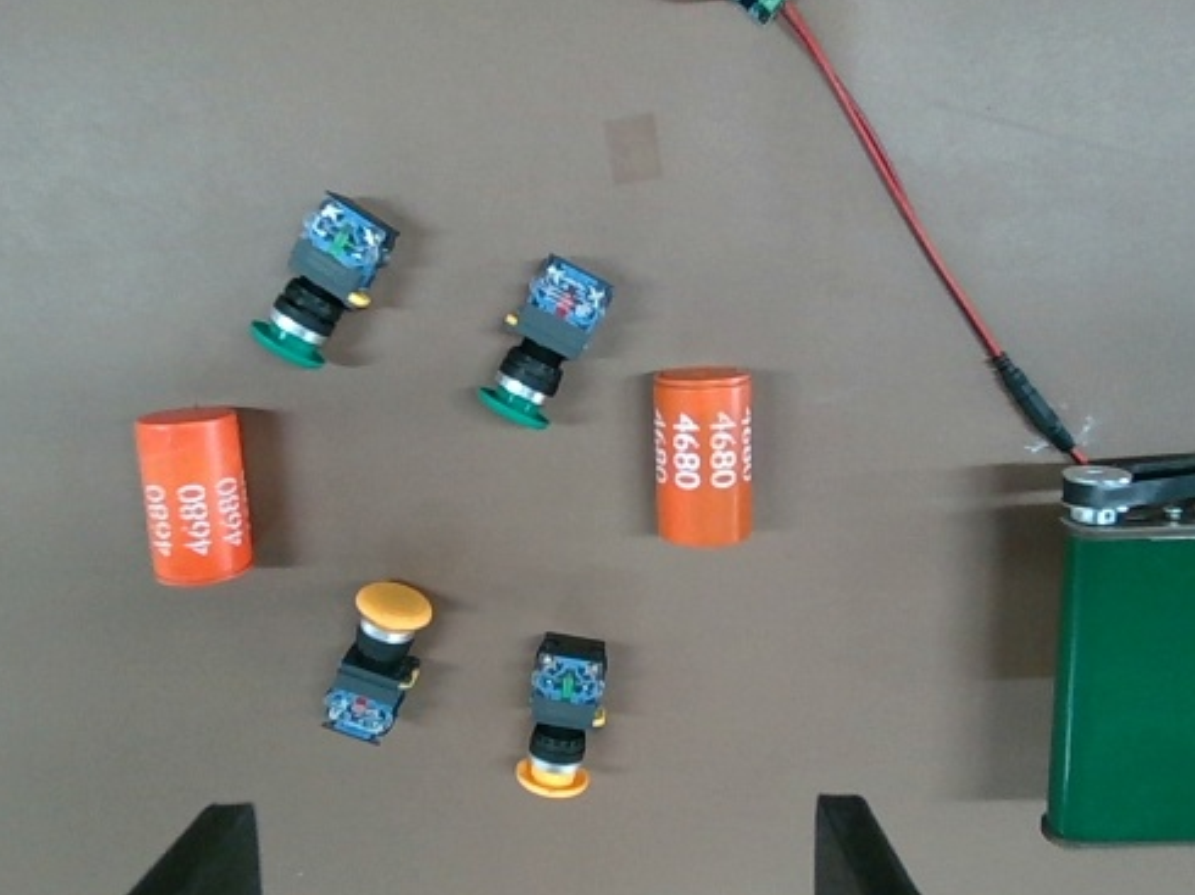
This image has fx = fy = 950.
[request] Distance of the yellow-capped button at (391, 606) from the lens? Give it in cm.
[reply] Somewhere near 47.7 cm.
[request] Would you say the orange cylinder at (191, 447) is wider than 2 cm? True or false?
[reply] True
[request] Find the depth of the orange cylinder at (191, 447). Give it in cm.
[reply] About 44.5 cm.
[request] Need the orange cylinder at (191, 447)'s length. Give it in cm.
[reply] Maybe 8.4 cm.
